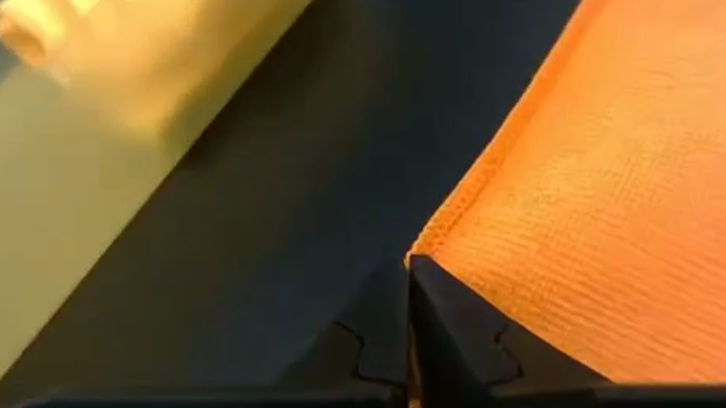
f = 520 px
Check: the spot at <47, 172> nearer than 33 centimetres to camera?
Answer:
yes
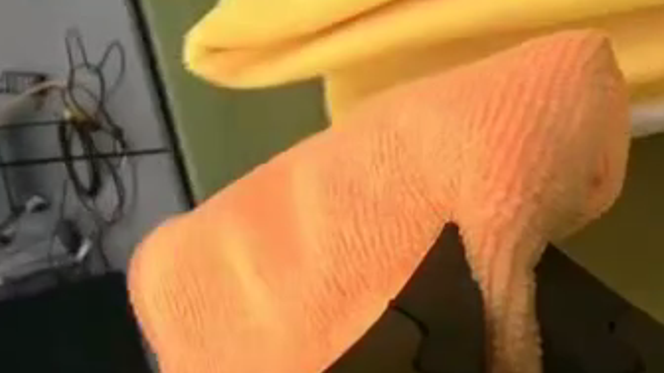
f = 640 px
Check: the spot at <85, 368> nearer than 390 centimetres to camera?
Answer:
yes
